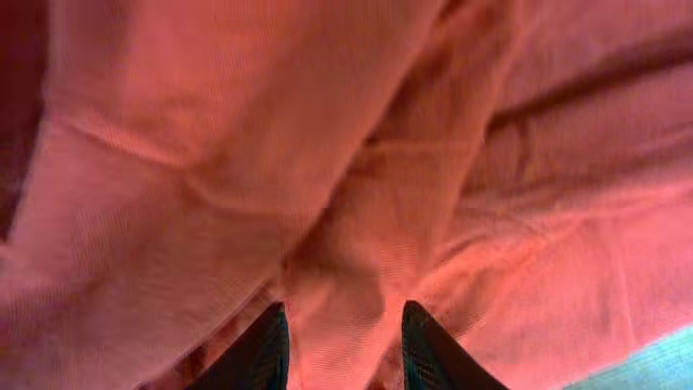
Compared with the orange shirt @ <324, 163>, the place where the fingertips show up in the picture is lower.
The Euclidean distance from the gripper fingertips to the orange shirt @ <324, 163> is 4.7 centimetres.
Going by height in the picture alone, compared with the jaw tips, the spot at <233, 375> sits lower.
